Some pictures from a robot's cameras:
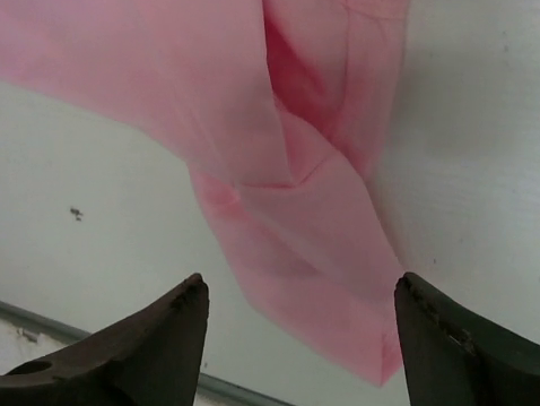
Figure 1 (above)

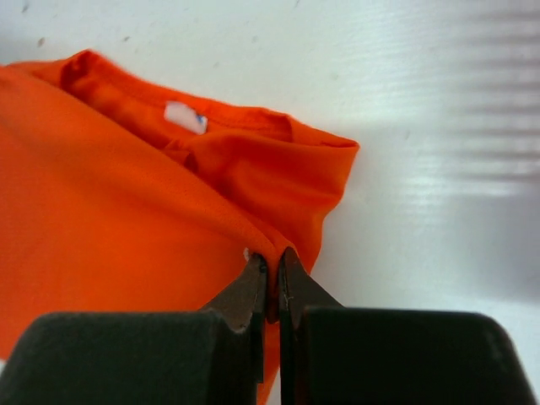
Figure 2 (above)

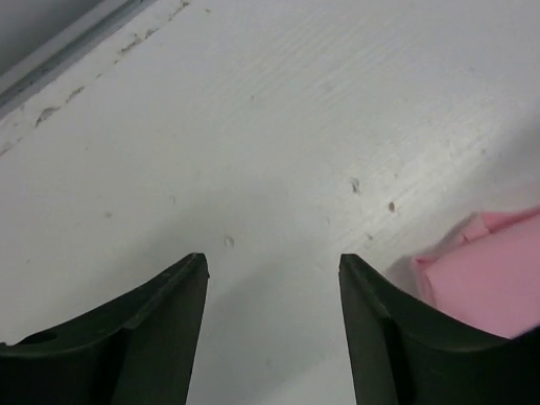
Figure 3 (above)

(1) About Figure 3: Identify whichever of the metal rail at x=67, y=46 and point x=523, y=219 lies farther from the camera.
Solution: The metal rail at x=67, y=46, by depth.
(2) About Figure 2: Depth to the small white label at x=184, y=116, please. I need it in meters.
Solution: It's roughly 0.194 meters from the lens.
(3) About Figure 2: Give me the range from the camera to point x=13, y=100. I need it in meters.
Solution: Close to 0.183 meters.
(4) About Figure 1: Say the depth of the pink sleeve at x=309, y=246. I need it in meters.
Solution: Roughly 0.203 meters from the viewpoint.
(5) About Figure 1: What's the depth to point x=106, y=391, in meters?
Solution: 0.075 meters, roughly.
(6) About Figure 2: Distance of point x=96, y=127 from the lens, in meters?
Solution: The camera is 0.171 meters from point x=96, y=127.
